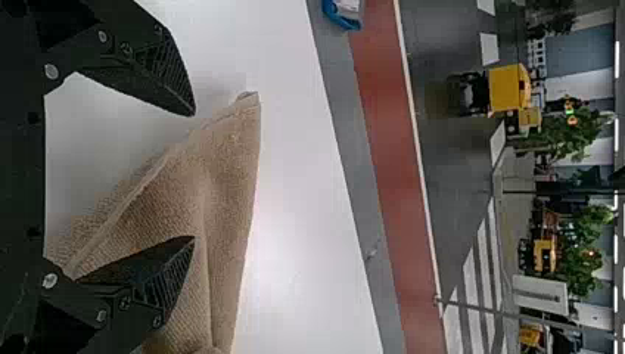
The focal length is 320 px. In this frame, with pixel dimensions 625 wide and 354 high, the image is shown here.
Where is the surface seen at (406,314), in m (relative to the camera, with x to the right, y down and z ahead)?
(0.753, 1.123, 2.561)

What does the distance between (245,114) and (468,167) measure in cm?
461.7

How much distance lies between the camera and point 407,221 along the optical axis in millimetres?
2644

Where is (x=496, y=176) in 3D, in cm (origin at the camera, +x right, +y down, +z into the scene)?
(337.7, 1.2, 584.5)

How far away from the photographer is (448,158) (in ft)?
12.03

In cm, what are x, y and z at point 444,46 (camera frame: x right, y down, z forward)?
(152.0, -149.1, 366.2)

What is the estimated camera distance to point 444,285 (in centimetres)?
333.6

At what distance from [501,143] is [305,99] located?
7.63m

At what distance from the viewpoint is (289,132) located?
1.108 ft

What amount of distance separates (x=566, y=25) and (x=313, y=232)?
1420.9 cm

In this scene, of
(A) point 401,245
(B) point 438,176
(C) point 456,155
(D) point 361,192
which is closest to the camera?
(D) point 361,192

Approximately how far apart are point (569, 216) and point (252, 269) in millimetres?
13386

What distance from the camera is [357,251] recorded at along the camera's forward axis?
43.3 centimetres

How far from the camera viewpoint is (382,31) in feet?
7.83

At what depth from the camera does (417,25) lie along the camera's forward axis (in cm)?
301.2

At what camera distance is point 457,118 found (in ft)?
13.24

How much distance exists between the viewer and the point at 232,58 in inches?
11.16

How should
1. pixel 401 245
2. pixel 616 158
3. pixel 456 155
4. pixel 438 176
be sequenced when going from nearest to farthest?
pixel 401 245
pixel 438 176
pixel 456 155
pixel 616 158

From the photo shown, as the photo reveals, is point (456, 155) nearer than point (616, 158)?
Yes

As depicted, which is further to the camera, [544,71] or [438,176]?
[544,71]

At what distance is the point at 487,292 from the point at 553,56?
33.754 ft

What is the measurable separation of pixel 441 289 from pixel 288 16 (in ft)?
11.50
